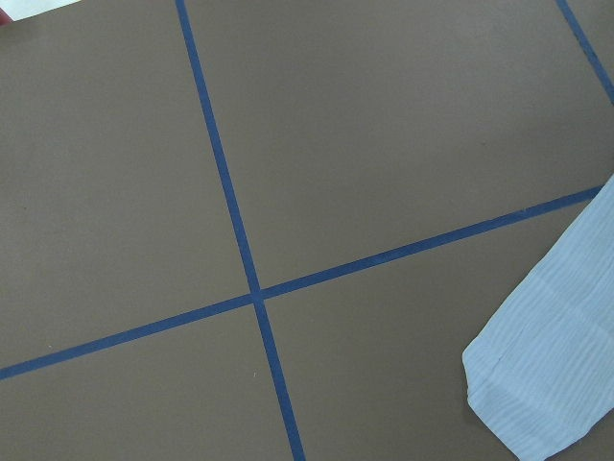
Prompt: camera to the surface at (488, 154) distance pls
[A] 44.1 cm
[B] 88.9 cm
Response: [A] 44.1 cm

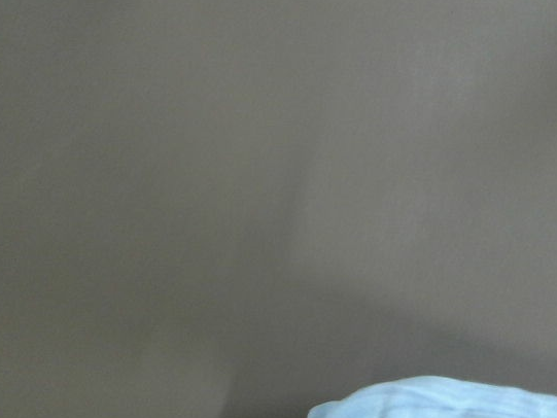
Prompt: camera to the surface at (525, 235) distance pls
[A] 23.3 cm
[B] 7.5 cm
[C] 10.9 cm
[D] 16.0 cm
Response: [A] 23.3 cm

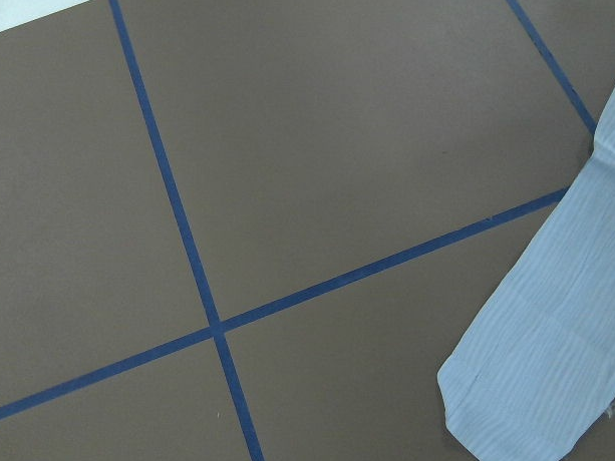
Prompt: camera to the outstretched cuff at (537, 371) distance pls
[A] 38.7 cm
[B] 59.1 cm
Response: [A] 38.7 cm

